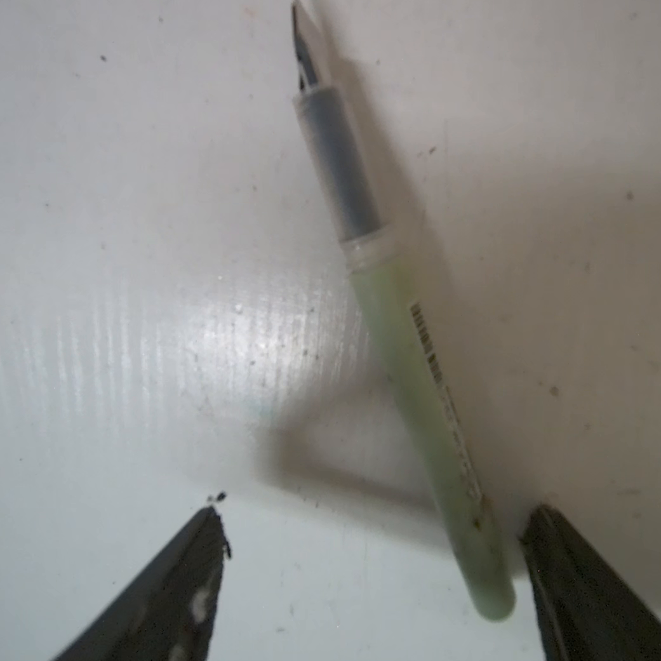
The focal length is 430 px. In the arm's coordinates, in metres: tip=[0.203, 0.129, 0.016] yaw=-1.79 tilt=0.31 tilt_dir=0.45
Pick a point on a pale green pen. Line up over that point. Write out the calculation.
Pale green pen: pixel (416, 348)
Spot straight below the gripper: (379, 499)
Offset right in the picture ≈ 0.009 m
Offset up in the picture ≈ 0.039 m
Picture right, in the arm's axes = (cos(yaw), sin(yaw)) = (cos(-1.79), sin(-1.79)) = (-0.217, -0.976)
Picture up, in the arm's axes = (-sin(yaw), cos(yaw)) = (0.976, -0.217)
Move = offset right · picture right + offset up · picture up = 0.009 · (-0.217, -0.976) + 0.039 · (0.976, -0.217) = (0.036, -0.017) m
New position = tip + move = (0.203, 0.129) + (0.036, -0.017) = (0.239, 0.112) m
Distance to move = √(0.036² + (-0.017)²) = 0.040 m
Lined up before the move (within 0.02 m)? 0.040 ≥ 0.02, so no
